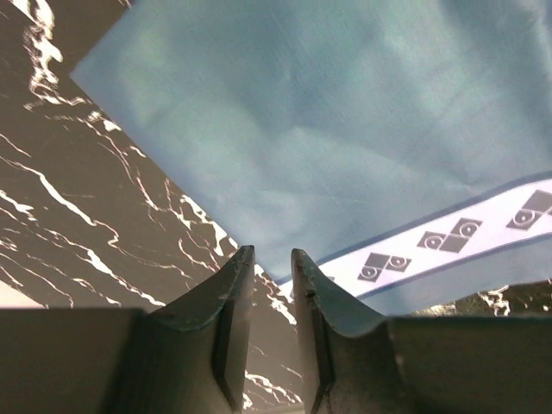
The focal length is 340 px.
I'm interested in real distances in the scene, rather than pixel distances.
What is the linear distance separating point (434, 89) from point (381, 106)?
2.6 cm

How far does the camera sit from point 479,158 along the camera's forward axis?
0.619 feet

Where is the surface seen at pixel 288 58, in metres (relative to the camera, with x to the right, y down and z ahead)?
(0.006, -0.076, 0.166)

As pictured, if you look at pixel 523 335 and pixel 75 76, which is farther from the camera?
pixel 75 76

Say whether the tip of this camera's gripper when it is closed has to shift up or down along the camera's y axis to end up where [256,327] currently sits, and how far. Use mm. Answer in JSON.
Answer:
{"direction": "down", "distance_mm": 93}

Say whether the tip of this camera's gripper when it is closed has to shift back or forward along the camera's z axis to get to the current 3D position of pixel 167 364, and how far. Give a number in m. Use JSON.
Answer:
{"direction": "back", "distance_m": 0.107}

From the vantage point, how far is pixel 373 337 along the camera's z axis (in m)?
0.037

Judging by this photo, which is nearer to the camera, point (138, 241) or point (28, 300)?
point (138, 241)

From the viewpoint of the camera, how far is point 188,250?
0.263 meters

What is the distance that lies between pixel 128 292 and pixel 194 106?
0.660 feet

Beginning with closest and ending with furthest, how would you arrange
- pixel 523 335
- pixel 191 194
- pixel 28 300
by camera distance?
pixel 523 335 → pixel 191 194 → pixel 28 300

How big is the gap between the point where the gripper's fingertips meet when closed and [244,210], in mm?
86

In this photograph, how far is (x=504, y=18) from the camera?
0.478 ft

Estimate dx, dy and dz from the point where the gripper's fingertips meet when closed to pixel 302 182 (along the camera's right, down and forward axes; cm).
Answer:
(1.8, -3.7, 6.2)

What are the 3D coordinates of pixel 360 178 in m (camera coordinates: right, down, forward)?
(0.051, -0.019, 0.205)

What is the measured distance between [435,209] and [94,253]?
263mm

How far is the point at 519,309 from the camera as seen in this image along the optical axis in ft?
0.878

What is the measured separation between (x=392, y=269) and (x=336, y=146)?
0.113m

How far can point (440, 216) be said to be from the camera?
0.217 m

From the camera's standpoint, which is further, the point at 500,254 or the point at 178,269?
the point at 178,269

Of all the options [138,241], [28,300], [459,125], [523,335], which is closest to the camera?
[523,335]

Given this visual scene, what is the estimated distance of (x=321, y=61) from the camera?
16.6 cm

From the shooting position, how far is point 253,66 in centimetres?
17.1

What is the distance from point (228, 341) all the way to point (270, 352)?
11.93 inches

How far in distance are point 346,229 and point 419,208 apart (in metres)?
0.049

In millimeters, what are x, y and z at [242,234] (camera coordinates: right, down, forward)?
(-25, 17, 245)

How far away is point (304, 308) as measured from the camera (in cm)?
8.9
